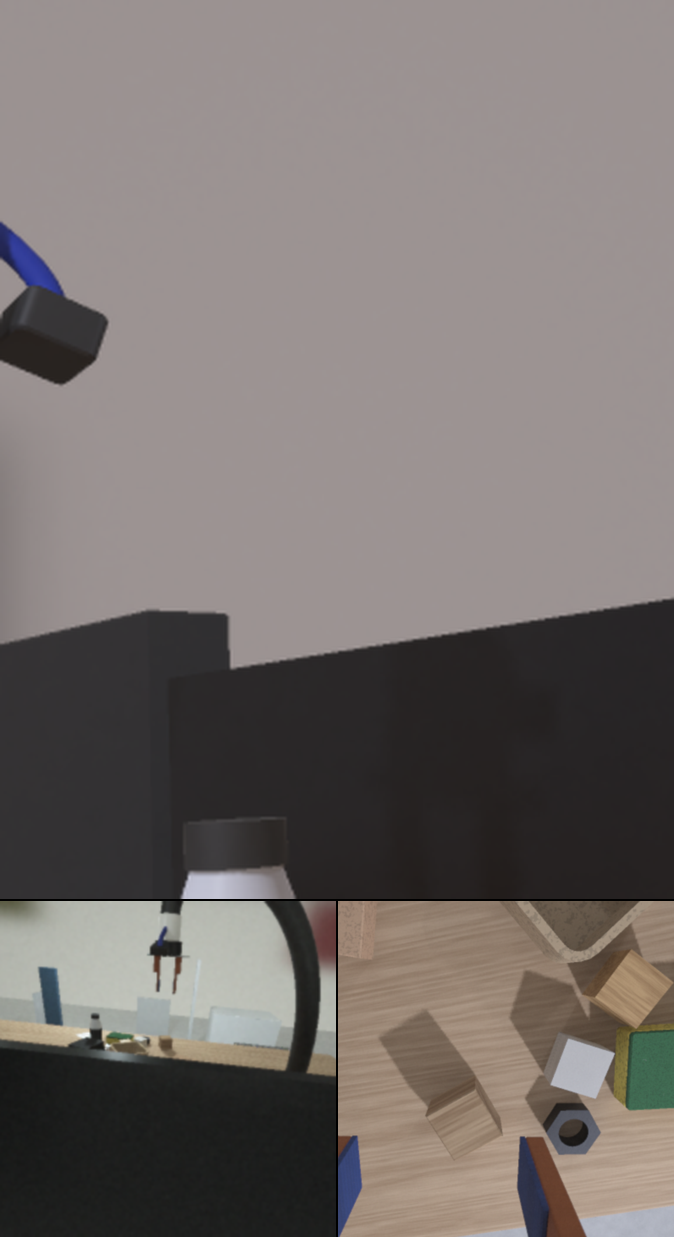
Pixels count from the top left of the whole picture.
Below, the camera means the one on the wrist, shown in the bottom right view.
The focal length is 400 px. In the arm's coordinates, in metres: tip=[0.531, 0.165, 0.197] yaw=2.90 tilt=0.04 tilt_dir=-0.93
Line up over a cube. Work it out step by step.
Cube: at (464, 1118)
Where the gripper would land: (464, 1044)
Offset right in the picture ≈ 0.003 m
Offset up in the picture ≈ -0.049 m
Picture right, in the arm's axes = (cos(yaw), sin(yaw)) = (cos(2.90), sin(2.90)) = (-0.971, 0.239)
Picture up, in the arm's axes = (-sin(yaw), cos(yaw)) = (-0.239, -0.971)
Move = offset right * picture right + offset up * picture up = 0.003 * (-0.971, 0.239) + (-0.049) * (-0.239, -0.971) = (0.009, 0.048) m
Target = tip + move = (0.531, 0.165) + (0.009, 0.048) = (0.540, 0.213) m
Distance to move = sqrt(0.009^2 + 0.048^2) = 0.049 m
Lined up before moving (within 0.02 m)? 0.049 >= 0.02, so no
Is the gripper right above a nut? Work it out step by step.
Nut: at (578, 1139)
Where the gripper would land: (464, 1044)
Offset right in the picture ≈ 0.097 m
Offset up in the picture ≈ -0.077 m
Picture right, in the arm's axes = (cos(yaw), sin(yaw)) = (cos(2.90), sin(2.90)) = (-0.971, 0.239)
Picture up, in the arm's axes = (-sin(yaw), cos(yaw)) = (-0.239, -0.971)
Move = offset right * picture right + offset up * picture up = 0.097 * (-0.971, 0.239) + (-0.077) * (-0.239, -0.971) = (-0.076, 0.098) m
Target = tip + move = (0.531, 0.165) + (-0.076, 0.098) = (0.455, 0.263) m
Distance to move = sqrt((-0.076)^2 + 0.098^2) = 0.124 m
Lined up (within 0.02 m)? 0.124 >= 0.02, so no
